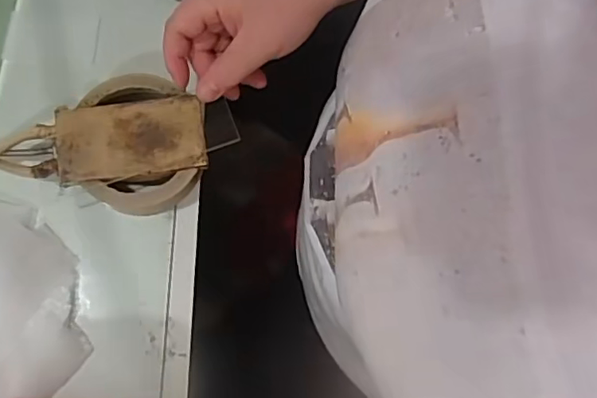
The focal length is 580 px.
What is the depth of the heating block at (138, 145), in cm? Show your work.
Edge pixels: (54, 152), (204, 133)
True size ≈ 10.3 cm
Apparent size = √((204 − 54)² + (152 − 133)²) = 151 px
Distance = focal length × true size ÷ apparent size = 580 × 10.3 ÷ 151 = 39.6 cm
